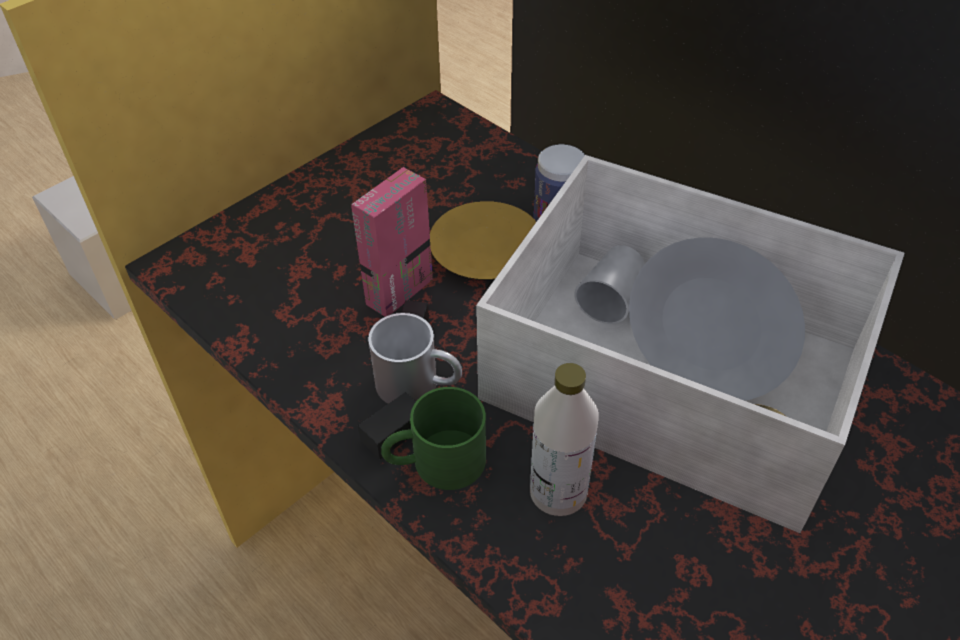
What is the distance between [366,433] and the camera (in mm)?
1052

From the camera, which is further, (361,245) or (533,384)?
(361,245)

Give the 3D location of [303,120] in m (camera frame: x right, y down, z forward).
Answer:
(-0.270, -0.306, 1.391)

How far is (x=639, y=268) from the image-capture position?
1.199 metres

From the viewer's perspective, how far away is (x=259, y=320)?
1.217m

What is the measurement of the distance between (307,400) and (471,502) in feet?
0.823

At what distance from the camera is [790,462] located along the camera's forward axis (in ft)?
3.036

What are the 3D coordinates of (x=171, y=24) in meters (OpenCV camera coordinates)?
(-0.388, -0.372, 1.143)

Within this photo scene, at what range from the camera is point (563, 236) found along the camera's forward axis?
119.0cm

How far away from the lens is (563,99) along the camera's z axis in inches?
65.99

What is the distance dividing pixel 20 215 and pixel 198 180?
158.2cm

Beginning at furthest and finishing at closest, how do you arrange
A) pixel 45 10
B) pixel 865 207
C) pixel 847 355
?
1. pixel 865 207
2. pixel 847 355
3. pixel 45 10

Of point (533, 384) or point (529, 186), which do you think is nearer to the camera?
point (533, 384)

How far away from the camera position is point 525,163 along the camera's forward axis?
1.437 meters

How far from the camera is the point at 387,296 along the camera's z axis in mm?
1192

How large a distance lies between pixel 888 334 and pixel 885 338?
11 millimetres

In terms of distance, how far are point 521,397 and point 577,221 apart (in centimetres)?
28.2
